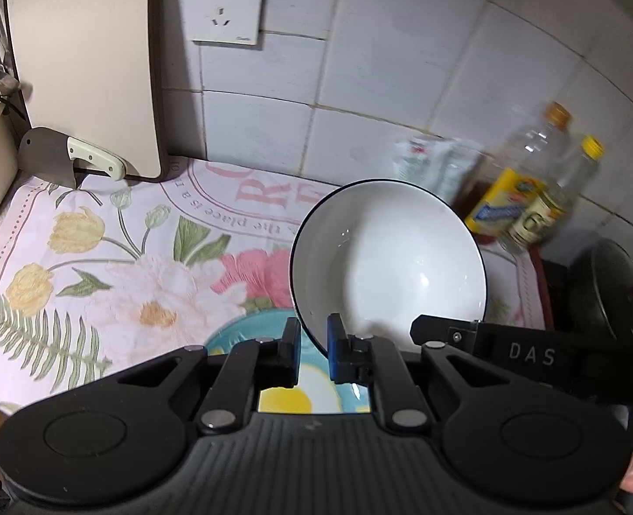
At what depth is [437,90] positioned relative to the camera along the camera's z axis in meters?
0.333

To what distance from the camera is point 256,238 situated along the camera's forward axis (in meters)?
0.416

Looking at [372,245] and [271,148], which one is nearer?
[372,245]

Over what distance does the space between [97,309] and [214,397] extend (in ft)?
1.168

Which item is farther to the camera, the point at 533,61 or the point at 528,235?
the point at 528,235

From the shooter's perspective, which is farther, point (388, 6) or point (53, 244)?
point (53, 244)

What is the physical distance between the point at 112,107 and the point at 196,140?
0.463ft

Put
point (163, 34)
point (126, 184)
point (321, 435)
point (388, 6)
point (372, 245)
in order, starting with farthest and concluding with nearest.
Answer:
point (126, 184) > point (163, 34) > point (388, 6) > point (372, 245) > point (321, 435)

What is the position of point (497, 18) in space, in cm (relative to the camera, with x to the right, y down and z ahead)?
(19.5, -25.1, 23.5)

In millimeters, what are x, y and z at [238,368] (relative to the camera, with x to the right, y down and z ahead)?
(-21, 31, 84)

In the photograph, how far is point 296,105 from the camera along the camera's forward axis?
0.379 meters

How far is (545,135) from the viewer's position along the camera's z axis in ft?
1.024

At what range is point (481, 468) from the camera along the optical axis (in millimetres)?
43

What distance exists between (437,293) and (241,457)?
0.180 meters

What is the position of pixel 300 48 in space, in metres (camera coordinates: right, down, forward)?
(-0.017, -0.233, 0.310)

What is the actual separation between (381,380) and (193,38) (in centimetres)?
38.6

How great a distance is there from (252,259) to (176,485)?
1.199ft

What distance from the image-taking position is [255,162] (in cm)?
47.1

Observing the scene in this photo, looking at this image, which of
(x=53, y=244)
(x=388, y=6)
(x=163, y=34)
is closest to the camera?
(x=388, y=6)

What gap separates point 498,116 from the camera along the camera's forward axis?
1.131 feet

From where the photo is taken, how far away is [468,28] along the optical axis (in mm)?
255

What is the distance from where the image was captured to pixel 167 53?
31.2 cm

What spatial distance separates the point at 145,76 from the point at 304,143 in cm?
23.3
